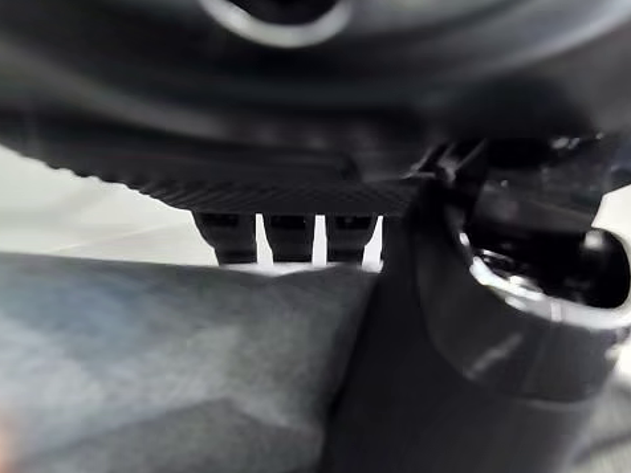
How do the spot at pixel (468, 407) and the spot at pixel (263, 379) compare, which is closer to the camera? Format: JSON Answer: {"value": "spot at pixel (468, 407)"}
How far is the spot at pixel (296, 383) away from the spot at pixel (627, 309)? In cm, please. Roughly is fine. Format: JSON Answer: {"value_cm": 7}
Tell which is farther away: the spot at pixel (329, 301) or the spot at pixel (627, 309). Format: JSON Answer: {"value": "spot at pixel (329, 301)"}
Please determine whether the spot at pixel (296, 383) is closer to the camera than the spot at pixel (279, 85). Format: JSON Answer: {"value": false}
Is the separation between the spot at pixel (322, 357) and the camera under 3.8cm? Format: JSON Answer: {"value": false}
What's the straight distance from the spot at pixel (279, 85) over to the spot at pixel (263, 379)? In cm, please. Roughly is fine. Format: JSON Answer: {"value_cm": 7}
